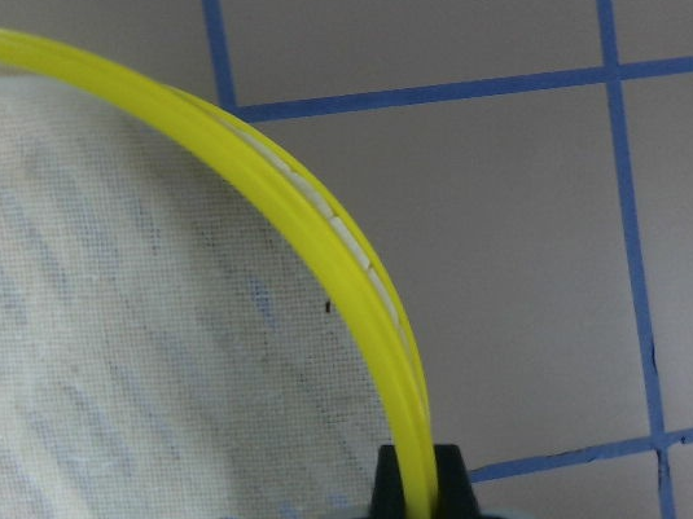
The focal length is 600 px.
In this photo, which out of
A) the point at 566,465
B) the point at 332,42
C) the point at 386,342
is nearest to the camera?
the point at 386,342

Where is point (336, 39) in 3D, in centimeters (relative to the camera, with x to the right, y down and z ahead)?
(-0.6, -13.0, 35.2)

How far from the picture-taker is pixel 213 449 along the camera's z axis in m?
0.188

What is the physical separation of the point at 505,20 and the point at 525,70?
0.032 metres

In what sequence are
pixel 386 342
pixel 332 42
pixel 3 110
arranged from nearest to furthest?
pixel 386 342
pixel 3 110
pixel 332 42

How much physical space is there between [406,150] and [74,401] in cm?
23.2

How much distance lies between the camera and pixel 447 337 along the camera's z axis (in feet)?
1.204

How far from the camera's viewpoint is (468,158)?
0.361 m

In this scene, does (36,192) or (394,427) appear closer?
(394,427)

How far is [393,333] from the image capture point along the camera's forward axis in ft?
0.353

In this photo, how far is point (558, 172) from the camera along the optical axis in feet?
1.196

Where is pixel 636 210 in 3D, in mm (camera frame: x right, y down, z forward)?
(183, -31, 369)

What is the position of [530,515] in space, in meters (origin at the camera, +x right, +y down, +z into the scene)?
(0.117, 0.163, 0.375)

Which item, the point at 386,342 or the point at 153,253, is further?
the point at 153,253

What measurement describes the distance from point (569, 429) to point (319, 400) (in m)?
0.265

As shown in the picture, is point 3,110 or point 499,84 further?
point 499,84

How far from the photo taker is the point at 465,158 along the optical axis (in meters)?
0.361

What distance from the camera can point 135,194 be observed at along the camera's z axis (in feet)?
0.553

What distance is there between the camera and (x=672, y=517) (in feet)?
1.254

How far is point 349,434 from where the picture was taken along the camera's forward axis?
161mm

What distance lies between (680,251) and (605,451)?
137 mm

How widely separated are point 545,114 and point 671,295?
14.2 centimetres

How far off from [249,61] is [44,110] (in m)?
0.204
